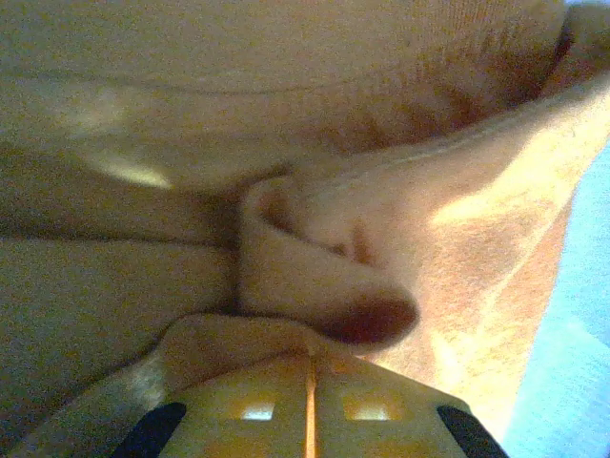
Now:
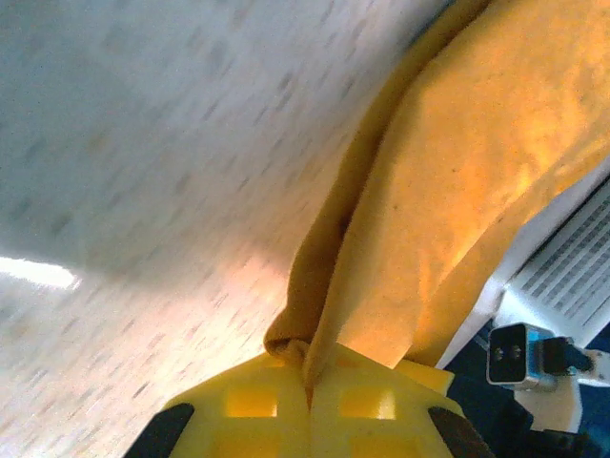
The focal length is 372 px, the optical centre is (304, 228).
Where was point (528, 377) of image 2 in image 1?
out of view
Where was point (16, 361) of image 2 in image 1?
out of view
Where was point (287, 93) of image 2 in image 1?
out of view
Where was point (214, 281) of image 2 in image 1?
out of view
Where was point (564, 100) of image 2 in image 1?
out of view
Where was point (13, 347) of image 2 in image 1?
out of view
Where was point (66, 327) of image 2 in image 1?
out of view
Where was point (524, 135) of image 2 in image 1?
out of view
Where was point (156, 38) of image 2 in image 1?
out of view
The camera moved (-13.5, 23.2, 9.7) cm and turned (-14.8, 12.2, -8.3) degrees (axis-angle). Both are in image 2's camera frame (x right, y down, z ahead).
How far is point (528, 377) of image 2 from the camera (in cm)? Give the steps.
Same point in image 1: out of view, so can't triangulate
Depth ≈ 23.9 cm
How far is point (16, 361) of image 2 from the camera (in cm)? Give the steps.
Same point in image 1: out of view, so can't triangulate
Depth ≈ 7.6 cm
